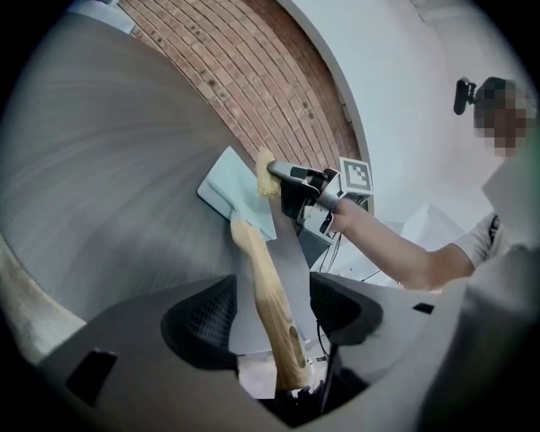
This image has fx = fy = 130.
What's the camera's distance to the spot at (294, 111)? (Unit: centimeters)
60.8
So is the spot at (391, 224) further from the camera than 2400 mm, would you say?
No.
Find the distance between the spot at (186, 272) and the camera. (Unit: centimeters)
9.0
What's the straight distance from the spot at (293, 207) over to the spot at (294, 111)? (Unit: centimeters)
67.4
